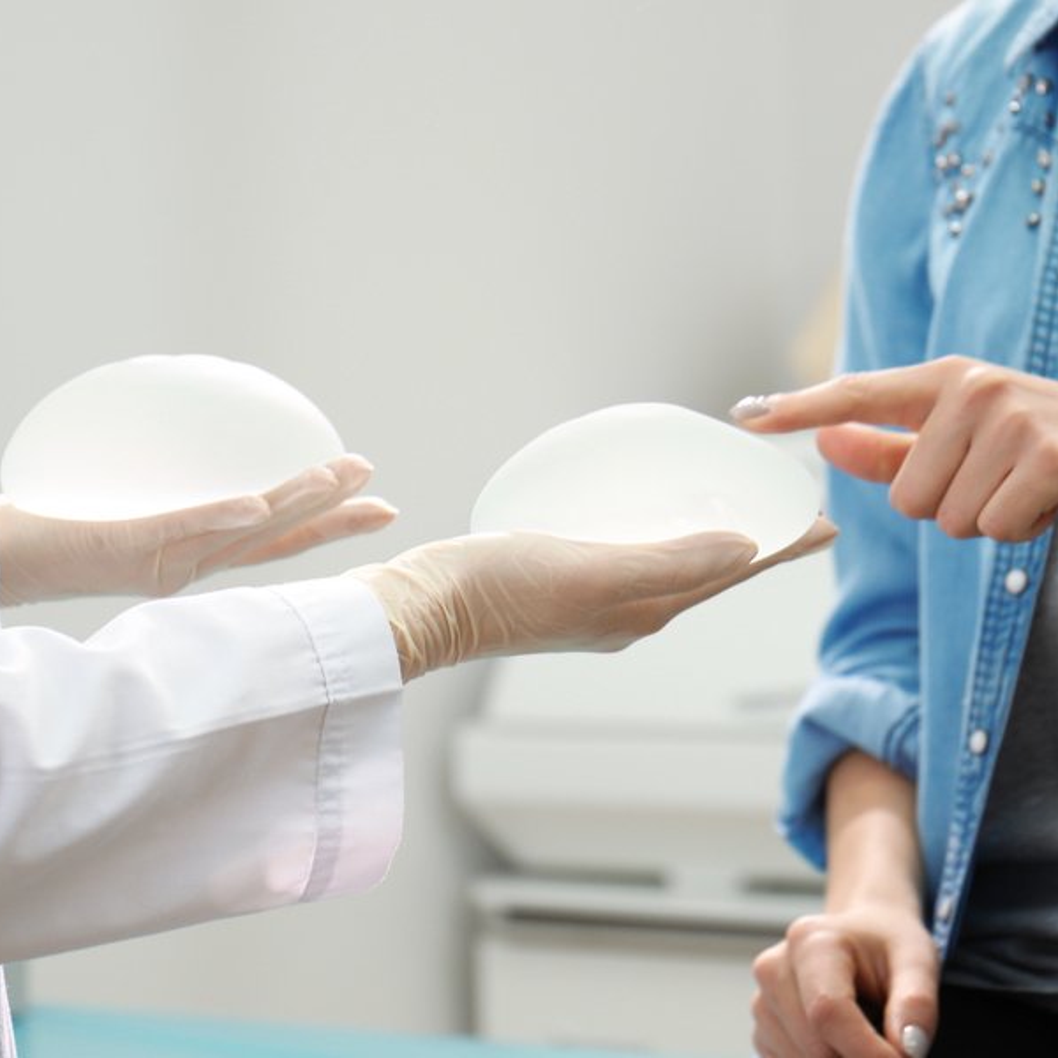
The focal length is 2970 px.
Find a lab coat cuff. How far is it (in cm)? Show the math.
Location: (353, 736)
Edge pixels: (346, 577), (360, 891)
Span in the image = √((360 - 346)² + (891 - 577)²) = 314 px
Real span ≈ 11.4 cm
Distance = focal length × real span / span in the image = 2970 × 11.4 / 314 = 107.8 cm
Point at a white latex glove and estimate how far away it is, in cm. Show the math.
Location: (554, 589)
Edge pixels: (388, 610), (836, 533)
Span in the image = √((836 - 388)² + (610 - 533)²) = 455 px
Real span ≈ 16.9 cm
Distance = focal length × real span / span in the image = 2970 × 16.9 / 455 = 110.3 cm
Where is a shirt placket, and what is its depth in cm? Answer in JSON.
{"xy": [1053, 360], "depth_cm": 134.5}
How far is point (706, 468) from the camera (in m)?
1.164
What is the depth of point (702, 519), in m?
1.152
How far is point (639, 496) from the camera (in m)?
1.150
